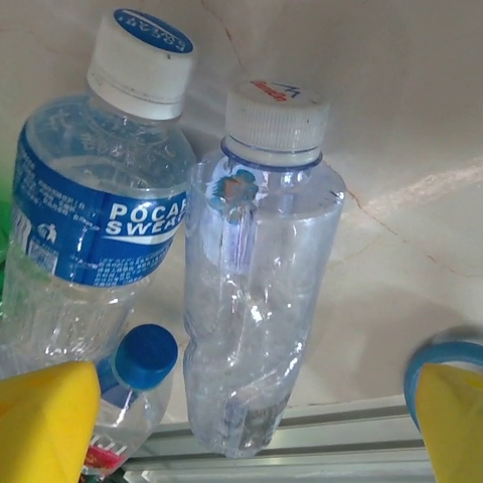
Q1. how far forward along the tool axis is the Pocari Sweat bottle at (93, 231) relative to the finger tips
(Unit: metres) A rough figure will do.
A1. 0.05 metres.

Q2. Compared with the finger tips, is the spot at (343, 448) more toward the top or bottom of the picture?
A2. The spot at (343, 448) is closer to the bottom edge than the finger tips.

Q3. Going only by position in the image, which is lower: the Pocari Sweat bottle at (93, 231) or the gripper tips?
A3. The gripper tips are lower in the image.

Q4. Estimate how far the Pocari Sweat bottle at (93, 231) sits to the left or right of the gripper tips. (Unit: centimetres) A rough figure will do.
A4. Just about 6 centimetres left.

